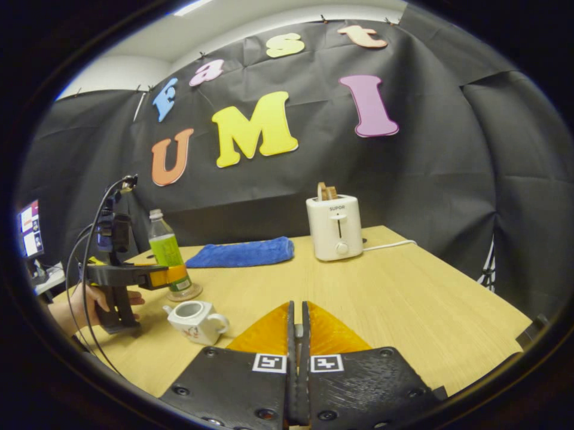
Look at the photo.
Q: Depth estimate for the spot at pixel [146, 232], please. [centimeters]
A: That's 89.5 cm.
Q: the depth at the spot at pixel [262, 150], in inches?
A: 27.3 in or so.
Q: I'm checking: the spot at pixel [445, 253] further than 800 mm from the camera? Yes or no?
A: No.
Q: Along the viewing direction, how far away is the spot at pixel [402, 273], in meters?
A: Approximately 0.309 m.
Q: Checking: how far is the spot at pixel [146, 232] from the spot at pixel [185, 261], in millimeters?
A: Somewhere around 560 mm.
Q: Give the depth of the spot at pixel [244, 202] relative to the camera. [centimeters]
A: 72.5 cm.
